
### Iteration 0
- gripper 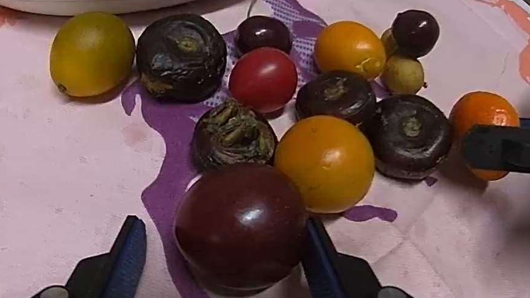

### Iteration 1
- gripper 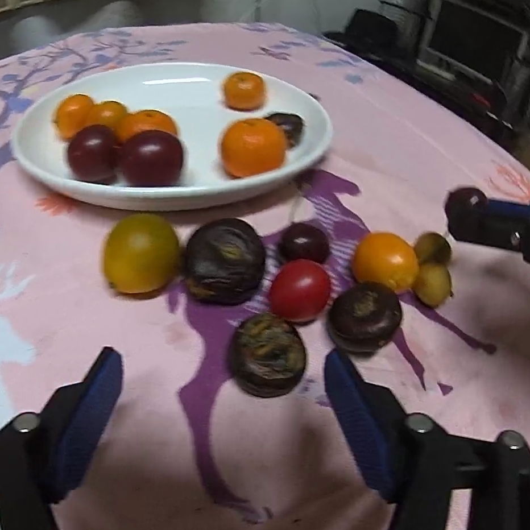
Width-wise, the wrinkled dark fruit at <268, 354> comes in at 0.033 metres.
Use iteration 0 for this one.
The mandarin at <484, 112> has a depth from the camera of 0.140 metres.
